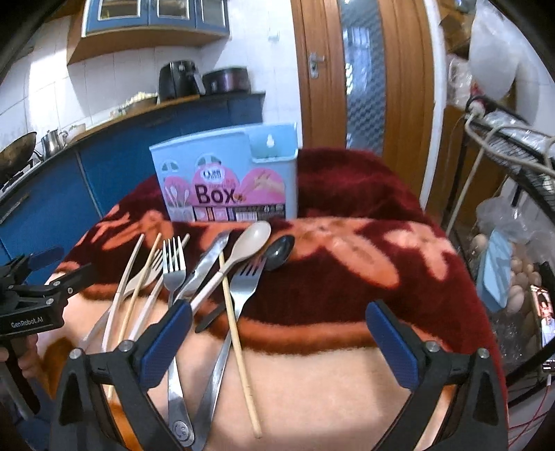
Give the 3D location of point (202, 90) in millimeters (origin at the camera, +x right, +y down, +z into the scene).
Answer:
(-415, -816, 890)

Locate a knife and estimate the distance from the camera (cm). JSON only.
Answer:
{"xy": [207, 263], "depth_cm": 19.2}

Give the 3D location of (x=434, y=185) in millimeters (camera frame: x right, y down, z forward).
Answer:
(926, -329, 984)

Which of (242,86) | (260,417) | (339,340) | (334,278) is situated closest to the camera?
(260,417)

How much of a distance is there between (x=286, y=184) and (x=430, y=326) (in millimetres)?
201

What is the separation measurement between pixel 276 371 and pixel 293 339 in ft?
0.083

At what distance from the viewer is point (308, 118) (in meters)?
1.252

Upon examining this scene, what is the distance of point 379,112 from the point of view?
1042 millimetres

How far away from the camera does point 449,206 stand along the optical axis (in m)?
0.376

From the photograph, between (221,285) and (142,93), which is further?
(142,93)

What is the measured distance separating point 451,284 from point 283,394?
0.169m

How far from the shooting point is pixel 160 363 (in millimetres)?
66

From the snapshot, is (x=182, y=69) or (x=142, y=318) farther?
(x=182, y=69)

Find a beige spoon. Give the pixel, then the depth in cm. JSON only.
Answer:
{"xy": [253, 238], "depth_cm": 21.0}

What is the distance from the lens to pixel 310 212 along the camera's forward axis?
0.939ft

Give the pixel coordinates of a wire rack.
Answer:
(513, 166)

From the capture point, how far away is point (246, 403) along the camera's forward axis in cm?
9.1

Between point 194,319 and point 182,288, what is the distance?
0.031 m

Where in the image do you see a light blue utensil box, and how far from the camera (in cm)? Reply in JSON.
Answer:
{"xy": [225, 180], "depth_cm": 23.0}

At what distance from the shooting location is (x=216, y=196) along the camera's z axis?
0.243 m

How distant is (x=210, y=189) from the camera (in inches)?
9.38

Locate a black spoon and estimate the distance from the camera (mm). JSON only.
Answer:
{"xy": [280, 248], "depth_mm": 192}
